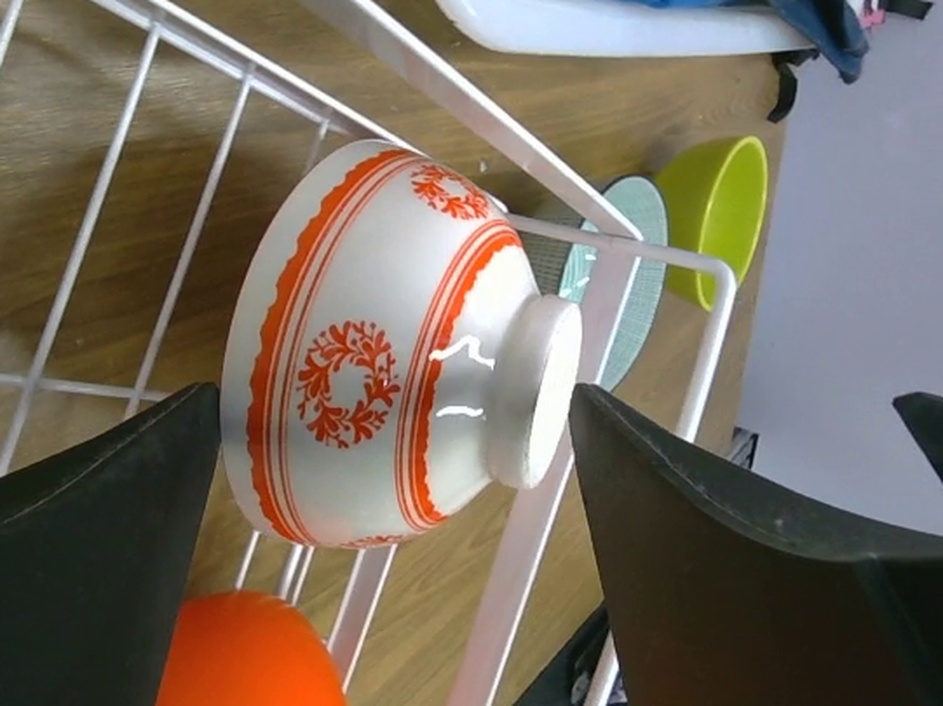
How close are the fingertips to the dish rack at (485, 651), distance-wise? Roughly 0.113 m
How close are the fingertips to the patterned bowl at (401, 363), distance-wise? Roughly 0.017 m
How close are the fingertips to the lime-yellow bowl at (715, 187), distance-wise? Roughly 0.309 m
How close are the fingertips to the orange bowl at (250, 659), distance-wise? Roughly 0.096 m
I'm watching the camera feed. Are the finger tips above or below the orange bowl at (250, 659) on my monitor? Above
